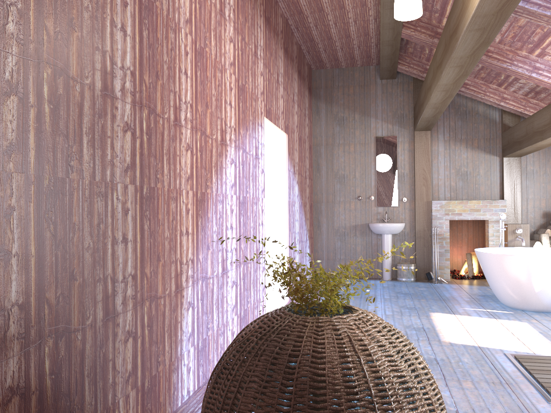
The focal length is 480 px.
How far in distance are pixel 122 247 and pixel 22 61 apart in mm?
930

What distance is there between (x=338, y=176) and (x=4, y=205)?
7.03 m

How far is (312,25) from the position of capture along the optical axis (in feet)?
20.9

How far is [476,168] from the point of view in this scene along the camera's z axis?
781 centimetres

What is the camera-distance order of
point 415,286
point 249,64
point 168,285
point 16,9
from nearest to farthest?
point 16,9 < point 168,285 < point 249,64 < point 415,286

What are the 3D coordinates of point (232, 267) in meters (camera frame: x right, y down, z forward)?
(-0.35, 0.49, 3.87)

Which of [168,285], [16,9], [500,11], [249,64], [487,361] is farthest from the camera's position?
[249,64]

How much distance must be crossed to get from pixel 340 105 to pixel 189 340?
6097 millimetres

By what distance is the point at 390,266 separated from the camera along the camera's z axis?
784 centimetres

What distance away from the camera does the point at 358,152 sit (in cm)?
820

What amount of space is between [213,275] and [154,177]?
111cm

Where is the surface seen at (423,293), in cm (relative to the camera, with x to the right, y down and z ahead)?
(205, 120, 659)

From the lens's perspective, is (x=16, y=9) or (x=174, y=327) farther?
(x=174, y=327)

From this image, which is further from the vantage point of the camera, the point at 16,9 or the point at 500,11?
the point at 500,11

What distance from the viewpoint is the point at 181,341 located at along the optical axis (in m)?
2.88

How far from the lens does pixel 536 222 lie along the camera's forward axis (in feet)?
25.0

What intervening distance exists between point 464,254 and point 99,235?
8148 millimetres

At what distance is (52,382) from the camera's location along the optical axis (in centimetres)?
175

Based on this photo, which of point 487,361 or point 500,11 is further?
point 487,361

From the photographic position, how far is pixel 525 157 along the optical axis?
301 inches

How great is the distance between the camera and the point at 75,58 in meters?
1.91

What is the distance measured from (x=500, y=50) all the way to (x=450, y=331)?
340cm

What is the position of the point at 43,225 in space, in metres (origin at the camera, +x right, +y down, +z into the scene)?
(-0.83, 0.07, 1.72)
